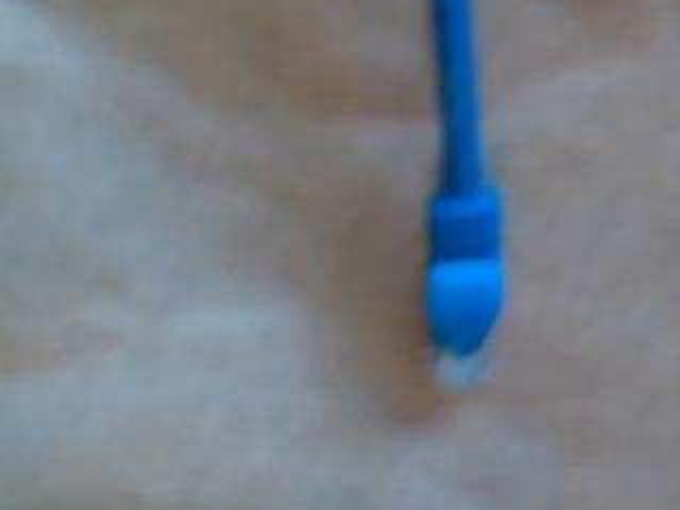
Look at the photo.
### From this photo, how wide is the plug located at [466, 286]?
0.5 inches

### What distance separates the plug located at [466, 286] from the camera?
9.4 inches

